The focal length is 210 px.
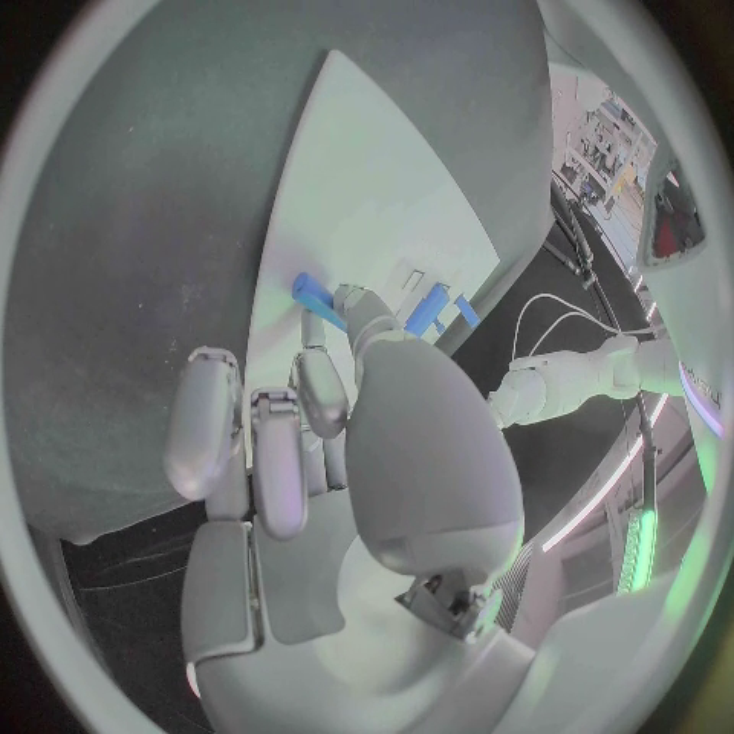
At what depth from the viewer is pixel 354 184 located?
0.093 m

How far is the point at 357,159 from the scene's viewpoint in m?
0.083

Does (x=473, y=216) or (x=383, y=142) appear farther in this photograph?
(x=473, y=216)

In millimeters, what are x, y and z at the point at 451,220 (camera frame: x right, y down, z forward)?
(84, -107, 162)

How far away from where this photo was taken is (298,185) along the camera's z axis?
78 mm

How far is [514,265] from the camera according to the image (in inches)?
16.72

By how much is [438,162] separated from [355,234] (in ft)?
0.238

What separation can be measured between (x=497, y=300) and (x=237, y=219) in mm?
780

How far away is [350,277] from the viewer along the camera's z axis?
143 millimetres

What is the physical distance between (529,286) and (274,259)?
2.741ft

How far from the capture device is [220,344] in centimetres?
11.7

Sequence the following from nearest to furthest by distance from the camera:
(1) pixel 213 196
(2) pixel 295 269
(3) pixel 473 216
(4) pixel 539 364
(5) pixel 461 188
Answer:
(1) pixel 213 196 → (2) pixel 295 269 → (5) pixel 461 188 → (3) pixel 473 216 → (4) pixel 539 364

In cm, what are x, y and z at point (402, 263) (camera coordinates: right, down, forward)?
(3.7, -7.0, 16.7)

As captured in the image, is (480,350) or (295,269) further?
(480,350)

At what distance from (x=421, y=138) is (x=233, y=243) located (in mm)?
114

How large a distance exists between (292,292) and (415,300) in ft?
0.400

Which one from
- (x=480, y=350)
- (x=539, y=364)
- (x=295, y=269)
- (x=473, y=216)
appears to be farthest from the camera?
(x=480, y=350)

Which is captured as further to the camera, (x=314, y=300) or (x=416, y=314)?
(x=416, y=314)

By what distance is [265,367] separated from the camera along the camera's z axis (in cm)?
15.5

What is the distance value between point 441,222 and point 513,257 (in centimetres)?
36.3

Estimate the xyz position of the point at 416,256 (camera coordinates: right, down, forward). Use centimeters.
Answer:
(5.0, -7.8, 17.0)

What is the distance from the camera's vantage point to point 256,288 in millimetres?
104

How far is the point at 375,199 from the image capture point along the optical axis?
0.107 m
